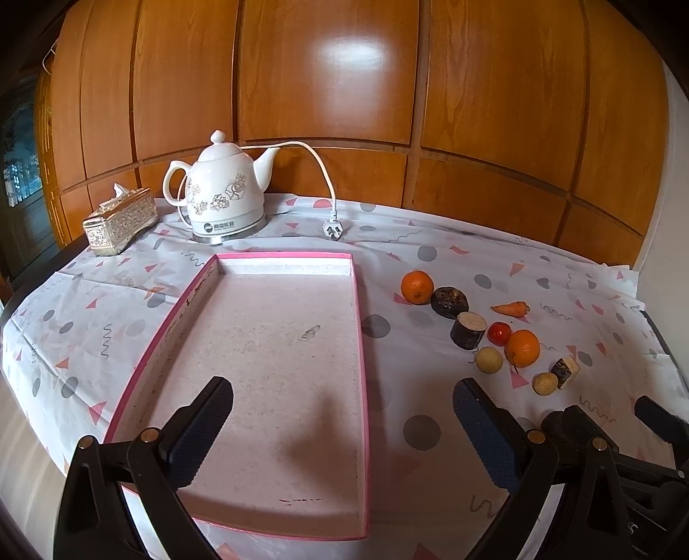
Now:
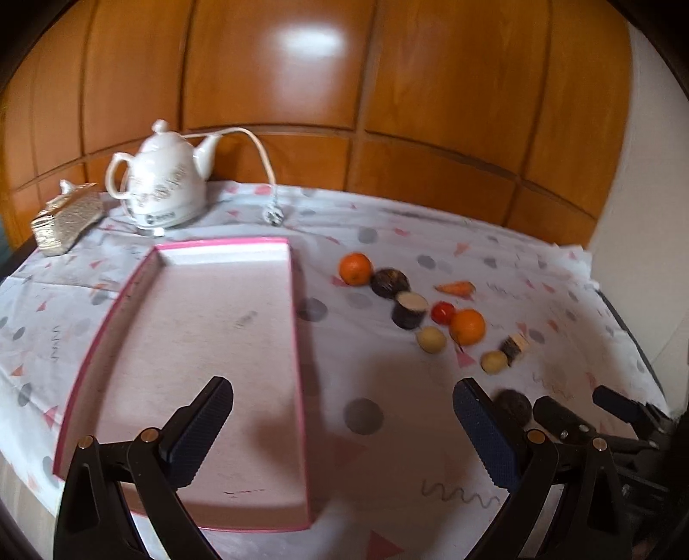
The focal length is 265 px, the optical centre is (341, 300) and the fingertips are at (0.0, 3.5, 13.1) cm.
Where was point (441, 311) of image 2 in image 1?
[498, 332]
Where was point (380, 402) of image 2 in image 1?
[438, 419]
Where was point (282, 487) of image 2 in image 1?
[339, 497]
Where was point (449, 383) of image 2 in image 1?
[503, 403]
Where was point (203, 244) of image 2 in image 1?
[265, 255]
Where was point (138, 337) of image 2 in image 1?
[197, 343]
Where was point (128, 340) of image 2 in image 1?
[186, 345]
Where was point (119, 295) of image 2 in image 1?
[178, 300]
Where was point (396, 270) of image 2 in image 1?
[456, 289]
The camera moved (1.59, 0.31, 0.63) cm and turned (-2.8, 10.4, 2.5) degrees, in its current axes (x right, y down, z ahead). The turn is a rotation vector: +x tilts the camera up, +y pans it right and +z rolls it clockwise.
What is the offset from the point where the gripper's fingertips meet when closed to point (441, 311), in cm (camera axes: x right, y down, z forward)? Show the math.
Same point in image 1: (498, 332)
Lens distortion: too large to triangulate
Estimated depth: about 27.7 cm
Right of the camera: about 11.0 cm
Down from the camera: about 1.2 cm
From the fingertips = (right, down, depth) - fingertips = (11.0, 1.2, 27.7) - (0.0, 3.5, 13.1) = (11.0, -2.3, 14.6) cm
If I closed now, would that point be between the fingertips? no
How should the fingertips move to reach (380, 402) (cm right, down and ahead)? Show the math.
Same point in image 1: (438, 419)
Lens distortion: too large to triangulate
Estimated depth: about 19.7 cm
Right of the camera: about 3.1 cm
Down from the camera: about 8.0 cm
From the fingertips = (right, down, depth) - fingertips = (3.1, 8.0, 19.7) - (0.0, 3.5, 13.1) = (3.1, 4.5, 6.6) cm
If I closed now, would that point be between the fingertips? no
